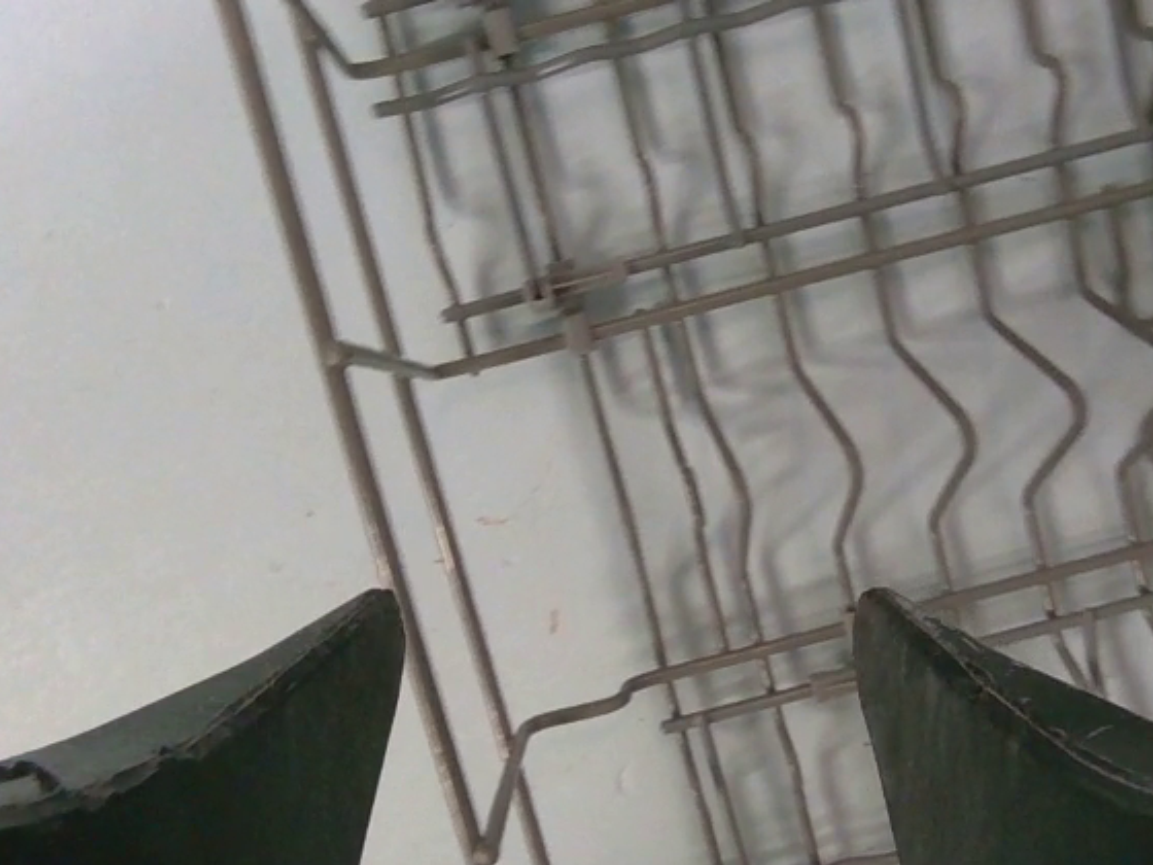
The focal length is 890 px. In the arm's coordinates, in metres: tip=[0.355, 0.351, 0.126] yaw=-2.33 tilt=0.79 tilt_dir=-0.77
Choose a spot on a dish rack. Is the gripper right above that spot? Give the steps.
Dish rack: at (993, 287)
Spot straight below the gripper: (623, 520)
Error right in the image ≈ 0.108 m
Error up in the image ≈ 0.066 m
Image right, in the arm's axes = (cos(yaw), sin(yaw)) = (cos(-2.33), sin(-2.33)) = (-0.688, -0.725)
Image up, in the arm's axes = (-sin(yaw), cos(yaw)) = (0.725, -0.688)
Move = error right × image right + error up × image up = 0.108 × (-0.688, -0.725) + 0.066 × (0.725, -0.688) = (-0.026, -0.124) m
New position = tip + move = (0.355, 0.351) + (-0.026, -0.124) = (0.329, 0.227) m
Distance to move = √((-0.026)² + (-0.124)²) = 0.127 m
Lined up (within 0.02 m)? 0.127 ≥ 0.02, so no
